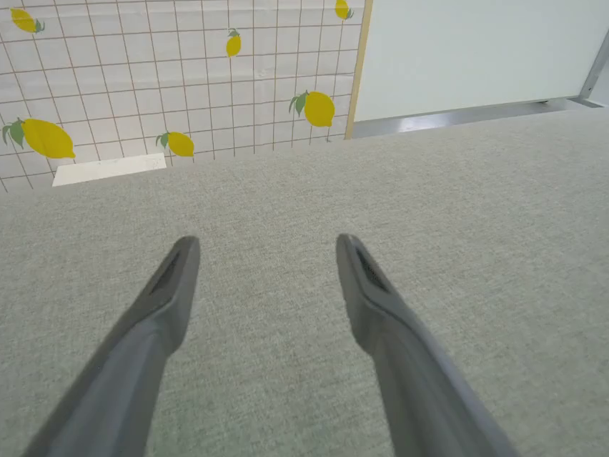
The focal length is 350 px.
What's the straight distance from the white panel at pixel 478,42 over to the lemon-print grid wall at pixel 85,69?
roughly 112.5 cm
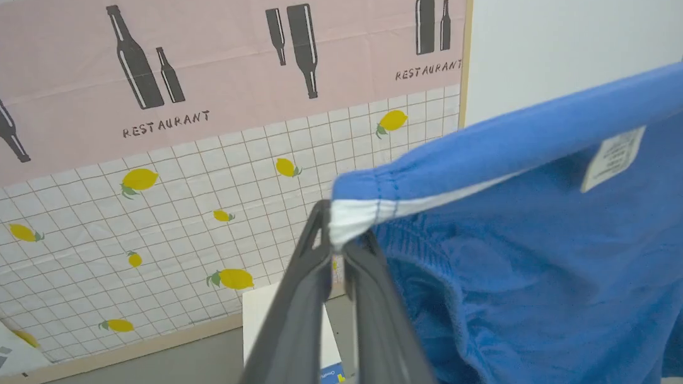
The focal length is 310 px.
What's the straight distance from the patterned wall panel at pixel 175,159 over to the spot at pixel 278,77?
roughly 28.3 cm
